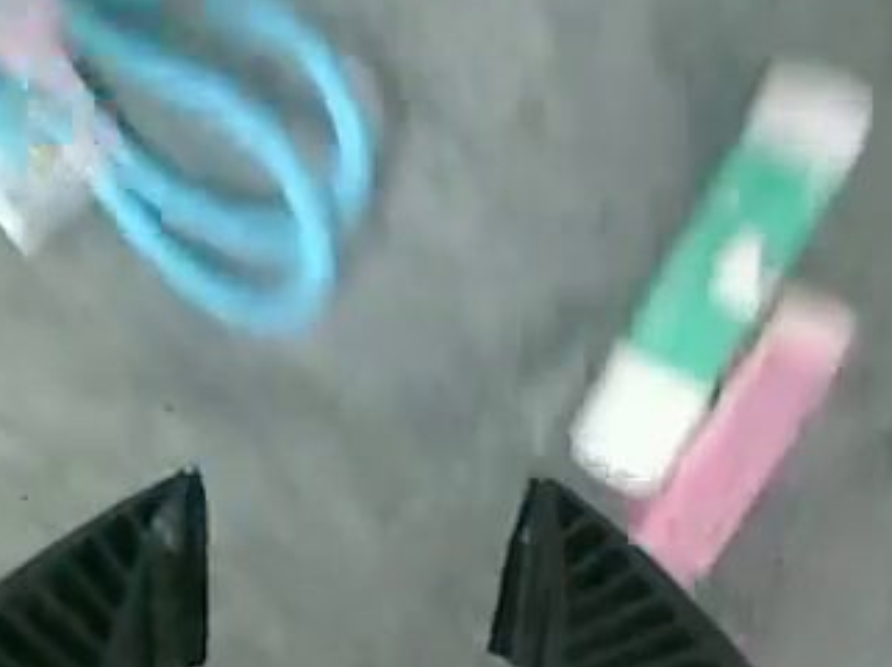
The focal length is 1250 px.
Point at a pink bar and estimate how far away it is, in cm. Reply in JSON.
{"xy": [746, 437], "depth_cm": 24.1}
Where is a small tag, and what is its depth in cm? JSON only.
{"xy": [31, 157], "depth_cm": 23.6}
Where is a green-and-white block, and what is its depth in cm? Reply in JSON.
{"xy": [726, 282], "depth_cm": 23.2}
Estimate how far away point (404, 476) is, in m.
0.254
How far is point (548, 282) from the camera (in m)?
0.247
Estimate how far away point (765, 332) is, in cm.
23.8
